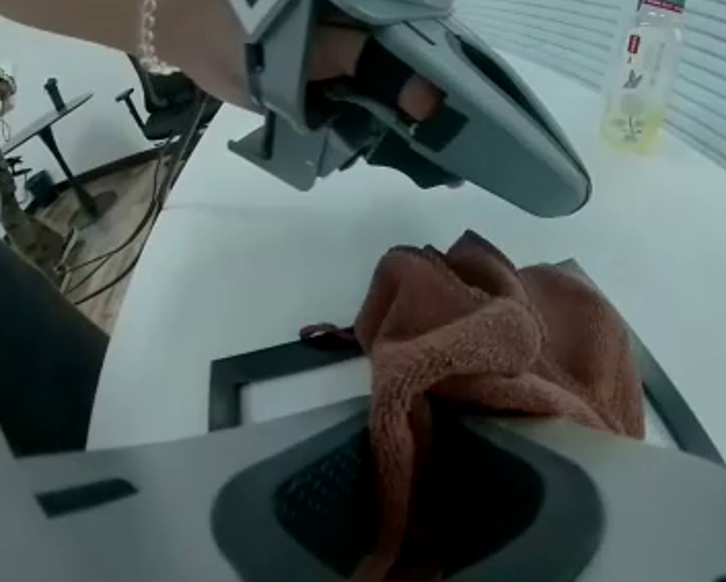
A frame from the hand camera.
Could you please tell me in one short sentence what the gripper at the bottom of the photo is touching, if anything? It is touching a reddish-brown cloth.
Depth of the spot at (155,325) from the viewer? Reply in plain English. The camera is 18.7 centimeters from the spot at (155,325).
is the spot at (482,412) nearer to camera compared to the spot at (663,151)
(yes/no) yes
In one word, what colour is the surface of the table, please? White
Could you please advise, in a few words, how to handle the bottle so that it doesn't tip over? Grip its sides and keep upright
Could you figure out which of the spot at (182,332) and the bunched rust-red cloth near (478,332) is farther away? Reply in plain English. It's the spot at (182,332).
camera to the spot at (496,33) distance pls
Reply in plain English. Estimated at 50.5 centimeters.
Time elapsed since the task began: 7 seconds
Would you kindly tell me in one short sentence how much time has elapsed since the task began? 7 seconds have elapsed since the task began.
